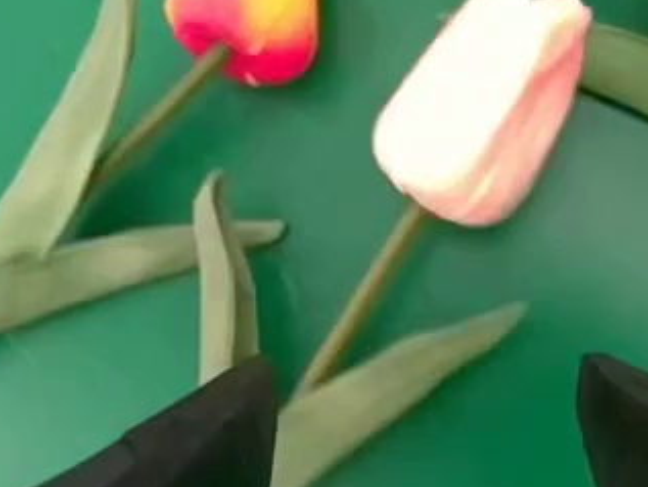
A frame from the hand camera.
Prompt: Depth comparison between the point at (x=557, y=479) and the point at (x=9, y=52): which is farther?
Response: The point at (x=9, y=52).

Prompt: Quick one: the point at (x=52, y=410) nearer the lens than the point at (x=203, y=426)? Yes or no?
Response: No.

Prompt: Find which of the point at (x=266, y=436) and the point at (x=131, y=367) lies farther from the camera.
Response: The point at (x=131, y=367).

Prompt: Tell me how far into the scene the point at (x=246, y=428) sits, measured from the camera. A rough figure will do. Don't use digits.
Response: Eight centimetres.

Prompt: What is the direct line distance between the point at (x=266, y=436) and the point at (x=203, y=426)? A rough figure will do. Don't use digits.
Response: Two centimetres.

